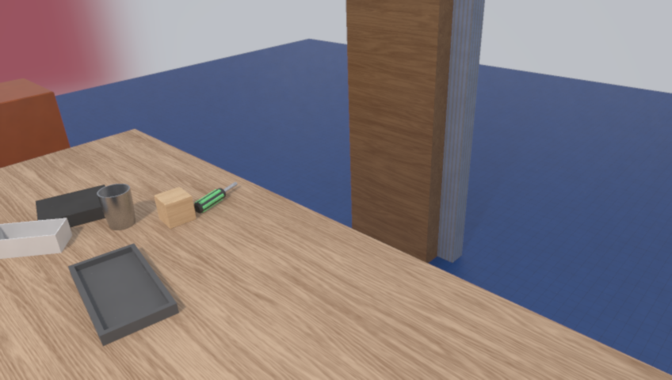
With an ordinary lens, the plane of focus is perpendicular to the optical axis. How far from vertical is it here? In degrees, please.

27 deg

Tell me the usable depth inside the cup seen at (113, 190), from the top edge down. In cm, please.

5.6 cm

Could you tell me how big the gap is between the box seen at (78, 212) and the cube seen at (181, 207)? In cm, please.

8.5 cm

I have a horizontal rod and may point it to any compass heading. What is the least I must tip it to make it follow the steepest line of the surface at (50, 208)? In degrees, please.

0 deg

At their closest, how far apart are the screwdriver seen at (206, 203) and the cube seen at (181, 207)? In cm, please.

0.7 cm

